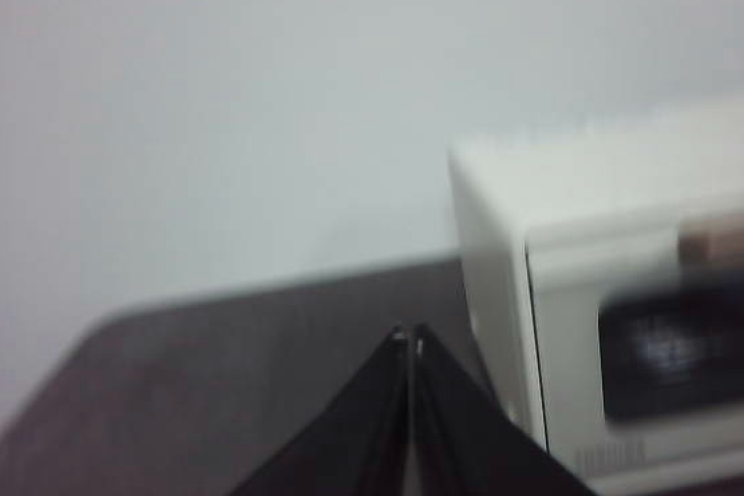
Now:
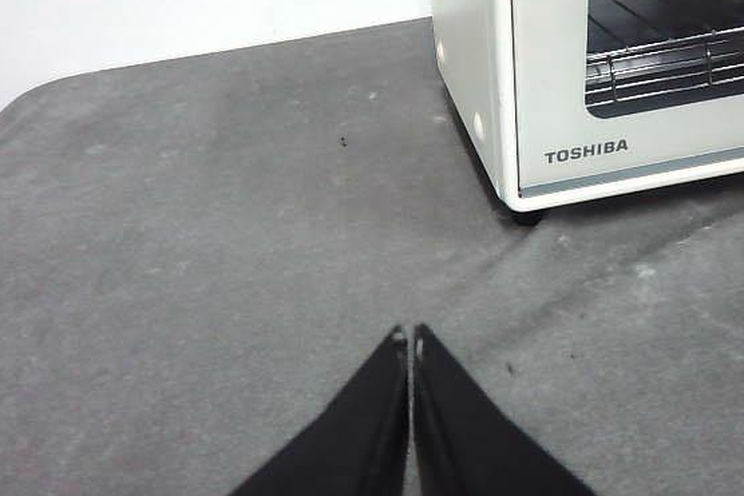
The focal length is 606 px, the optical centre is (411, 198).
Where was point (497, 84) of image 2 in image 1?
[528, 398]
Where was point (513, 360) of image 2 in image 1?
out of view
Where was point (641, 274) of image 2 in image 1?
out of view
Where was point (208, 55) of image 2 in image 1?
[260, 287]
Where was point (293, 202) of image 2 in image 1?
hidden
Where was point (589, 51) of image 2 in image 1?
[603, 374]
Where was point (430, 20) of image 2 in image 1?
[458, 255]
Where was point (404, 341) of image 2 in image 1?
on the gripper
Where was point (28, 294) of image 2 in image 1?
out of view
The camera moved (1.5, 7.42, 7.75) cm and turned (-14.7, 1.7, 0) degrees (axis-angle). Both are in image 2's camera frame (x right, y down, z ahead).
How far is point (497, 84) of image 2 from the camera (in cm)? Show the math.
Same point in image 1: (528, 398)
Lens distortion: small
Corrected for the turn = (528, 398) rotated by (14.7, -1.7, 0) degrees = (504, 235)
Disparity in y = 235 − 84 = 151 px
Pixels from centre = 235 − 198 = 37 px
Depth = (focal length × move down − pixels from centre × move ahead) / disparity = (606 × 7.42 − 37 × 7.75) / 151 = (4496.52 − 286.75) / 151 = 4209.77 / 151 = 27.9 cm
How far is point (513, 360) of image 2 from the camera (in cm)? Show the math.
Same point in image 1: out of view, so can't triangulate
Estimated depth ≈ 26.6 cm
